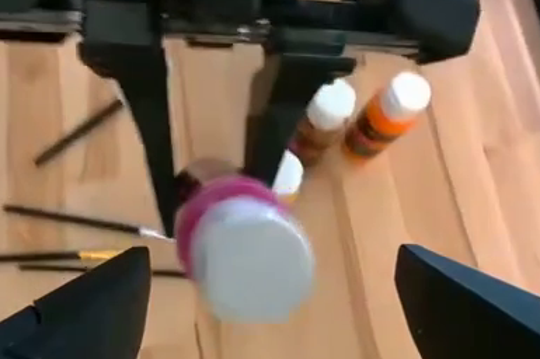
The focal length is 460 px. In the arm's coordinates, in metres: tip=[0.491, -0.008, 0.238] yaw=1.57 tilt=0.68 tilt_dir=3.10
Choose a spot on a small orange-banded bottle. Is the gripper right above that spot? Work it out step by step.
Small orange-banded bottle: pixel (394, 108)
Where the gripper would land: (286, 267)
Offset right in the picture ≈ 0.095 m
Offset up in the picture ≈ 0.130 m
Picture right, in the arm's axes = (cos(yaw), sin(yaw)) = (cos(1.57), sin(1.57)) = (0.001, 1.000)
Picture up, in the arm's axes = (-sin(yaw), cos(yaw)) = (-1.000, 0.001)
Move = offset right * picture right + offset up * picture up = 0.095 * (0.001, 1.000) + 0.130 * (-1.000, 0.001) = (-0.130, 0.095) m
Goal = tip + move = (0.491, -0.008) + (-0.130, 0.095) = (0.361, 0.087) m
Length of the move = sqrt((-0.130)^2 + 0.095^2) = 0.161 m
Lined up (within 0.02 m)? 0.161 >= 0.02, so no
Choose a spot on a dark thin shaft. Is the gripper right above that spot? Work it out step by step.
Dark thin shaft: pixel (83, 129)
Where the gripper would land: (286, 267)
Offset right in the picture ≈ -0.132 m
Offset up in the picture ≈ 0.145 m
Picture right, in the arm's axes = (cos(yaw), sin(yaw)) = (cos(1.57), sin(1.57)) = (0.001, 1.000)
Picture up, in the arm's axes = (-sin(yaw), cos(yaw)) = (-1.000, 0.001)
Move = offset right * picture right + offset up * picture up = -0.132 * (0.001, 1.000) + 0.145 * (-1.000, 0.001) = (-0.145, -0.132) m
Goal = tip + move = (0.491, -0.008) + (-0.145, -0.132) = (0.346, -0.140) m
Length of the move = sqrt((-0.145)^2 + (-0.132)^2) = 0.196 m
Lined up (within 0.02 m)? 0.196 >= 0.02, so no
